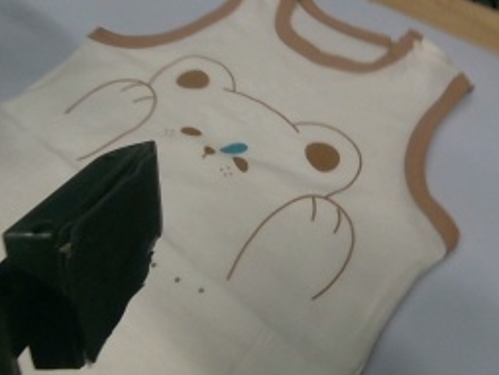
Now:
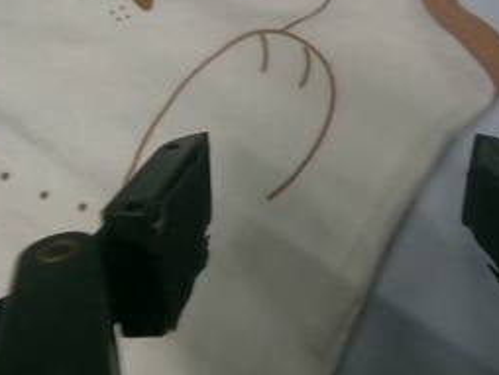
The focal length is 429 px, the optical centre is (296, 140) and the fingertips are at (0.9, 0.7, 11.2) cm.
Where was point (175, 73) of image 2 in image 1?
[260, 214]
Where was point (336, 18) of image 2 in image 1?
[357, 193]
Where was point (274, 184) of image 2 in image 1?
[316, 290]
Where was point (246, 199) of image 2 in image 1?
[297, 298]
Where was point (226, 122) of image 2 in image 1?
[289, 249]
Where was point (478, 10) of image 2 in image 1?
[440, 199]
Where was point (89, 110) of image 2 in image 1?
[206, 231]
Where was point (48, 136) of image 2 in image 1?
[180, 243]
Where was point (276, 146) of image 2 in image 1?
[318, 267]
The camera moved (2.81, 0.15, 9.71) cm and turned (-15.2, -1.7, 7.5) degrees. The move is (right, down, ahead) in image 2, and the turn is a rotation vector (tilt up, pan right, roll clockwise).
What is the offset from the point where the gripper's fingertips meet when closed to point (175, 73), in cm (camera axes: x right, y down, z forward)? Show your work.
Match in image 1: (260, 214)
Lens distortion: small
With the camera's turn undone = (260, 214) rotated by (15.2, 1.7, -7.5) degrees = (276, 103)
Shift in x = 276 - 175 = 101 px
Pixels from centre = 276 - 296 = -20 px
Depth = (focal length * move right - pixels from centre * move ahead) / shift = (429 * 2.81 - (-20) * 9.71) / 101 = (1205.49 - (-194.2)) / 101 = 1399.69 / 101 = 13.9 cm
Right of the camera = (x - centre x) * depth / focal length = (175 - 296) * 13.9 / 429 = -3.9 cm
Down from the camera = (y - centre y) * depth / focal length = (73 - 140) * 13.9 / 429 = -2.2 cm
From the fingertips = (right, down, depth) - fingertips = (-3.9, -2.2, 13.9) - (0.9, 0.7, 11.2) = (-4.8, -2.9, 2.7) cm
Between the fingers? no
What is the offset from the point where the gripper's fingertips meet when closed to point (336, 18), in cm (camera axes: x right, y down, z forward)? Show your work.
Match in image 1: (357, 193)
Lens distortion: small
With the camera's turn undone = (357, 193) rotated by (15.2, 1.7, -7.5) degrees = (369, 69)
Shift in y = 69 - 18 = 51 px
Pixels from centre = 69 - 140 = -71 px
Depth = (focal length * move down - pixels from centre * move ahead) / shift = (429 * 0.15 - (-71) * 9.71) / 51 = (64.35 - (-689.41)) / 51 = 753.76 / 51 = 14.8 cm
Right of the camera = (x - centre x) * depth / focal length = (336 - 296) * 14.8 / 429 = 1.4 cm
Down from the camera = (y - centre y) * depth / focal length = (18 - 140) * 14.8 / 429 = -4.2 cm
From the fingertips = (right, down, depth) - fingertips = (1.4, -4.2, 14.8) - (0.9, 0.7, 11.2) = (0.5, -4.9, 3.6) cm
Between the fingers? no
